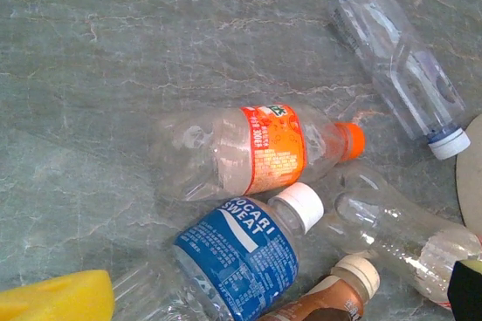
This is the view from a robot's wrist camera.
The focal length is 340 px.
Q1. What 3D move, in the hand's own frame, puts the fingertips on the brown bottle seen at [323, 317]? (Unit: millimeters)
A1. Right 27 millimeters, then down 106 millimeters, then forward 72 millimeters

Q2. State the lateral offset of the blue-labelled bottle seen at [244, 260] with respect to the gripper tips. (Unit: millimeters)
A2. Left 17 millimeters

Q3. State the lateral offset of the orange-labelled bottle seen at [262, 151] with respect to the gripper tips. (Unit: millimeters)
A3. Left 11 millimeters

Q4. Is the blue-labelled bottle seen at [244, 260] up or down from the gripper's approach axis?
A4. Down

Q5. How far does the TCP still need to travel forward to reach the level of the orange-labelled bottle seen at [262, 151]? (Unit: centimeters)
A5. 11.6 centimeters

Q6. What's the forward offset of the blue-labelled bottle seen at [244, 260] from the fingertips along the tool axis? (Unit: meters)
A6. 0.063 meters

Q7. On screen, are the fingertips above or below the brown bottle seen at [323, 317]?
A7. Above

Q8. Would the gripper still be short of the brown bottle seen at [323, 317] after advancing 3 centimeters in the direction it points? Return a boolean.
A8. True

